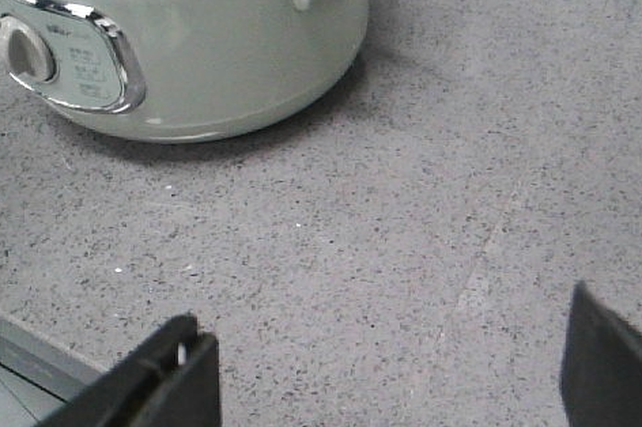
From the hand's current position, the knob is to the left.
Ignoring sideways offset, the knob is ahead of the fingertips along the tool axis by 26.9 cm.
